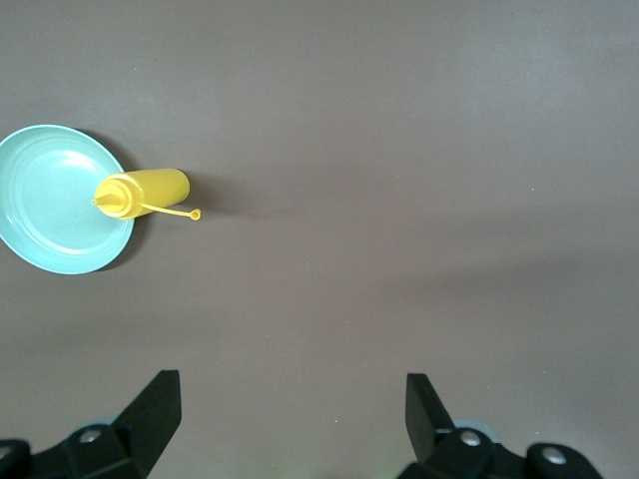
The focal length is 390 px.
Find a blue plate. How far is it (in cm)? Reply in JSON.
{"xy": [54, 167], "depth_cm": 51.4}
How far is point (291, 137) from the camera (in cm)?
50.7
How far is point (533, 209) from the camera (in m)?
0.524
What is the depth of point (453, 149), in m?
0.508
